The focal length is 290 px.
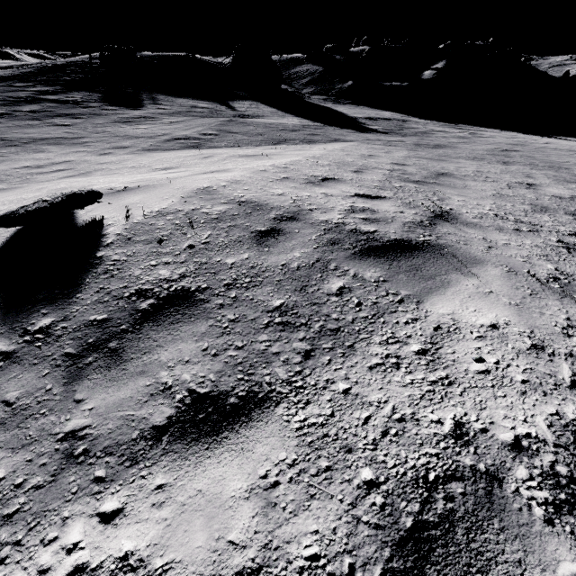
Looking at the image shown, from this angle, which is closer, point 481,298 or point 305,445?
point 305,445

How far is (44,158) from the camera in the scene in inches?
353

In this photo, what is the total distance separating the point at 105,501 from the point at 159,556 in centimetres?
41

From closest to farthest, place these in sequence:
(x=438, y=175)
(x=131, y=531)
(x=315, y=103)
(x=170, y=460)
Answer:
(x=131, y=531)
(x=170, y=460)
(x=438, y=175)
(x=315, y=103)

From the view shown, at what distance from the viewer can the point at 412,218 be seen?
3932 mm

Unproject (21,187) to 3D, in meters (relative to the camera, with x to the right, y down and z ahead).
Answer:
(-5.65, -2.13, 6.10)

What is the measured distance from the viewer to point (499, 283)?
2.60 m

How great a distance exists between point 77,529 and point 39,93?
24659mm

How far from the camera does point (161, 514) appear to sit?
1297mm

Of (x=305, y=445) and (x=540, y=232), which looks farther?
(x=540, y=232)

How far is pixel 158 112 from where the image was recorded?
15.7 metres

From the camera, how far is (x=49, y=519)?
4.35 ft

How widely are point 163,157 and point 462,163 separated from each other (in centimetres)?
949

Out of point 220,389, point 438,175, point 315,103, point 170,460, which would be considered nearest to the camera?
point 170,460

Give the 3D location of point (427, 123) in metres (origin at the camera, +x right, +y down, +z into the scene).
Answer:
(10.22, -12.07, 21.17)

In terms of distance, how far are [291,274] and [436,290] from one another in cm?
133

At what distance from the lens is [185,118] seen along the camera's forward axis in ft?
47.5

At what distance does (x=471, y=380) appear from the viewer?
1.74m

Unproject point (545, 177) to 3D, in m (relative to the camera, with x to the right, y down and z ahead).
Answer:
(7.65, -3.27, 8.55)

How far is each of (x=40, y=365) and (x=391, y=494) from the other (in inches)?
87.4

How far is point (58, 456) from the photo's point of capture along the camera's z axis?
152 centimetres

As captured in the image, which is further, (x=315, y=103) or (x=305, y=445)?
(x=315, y=103)

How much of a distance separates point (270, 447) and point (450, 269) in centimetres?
238
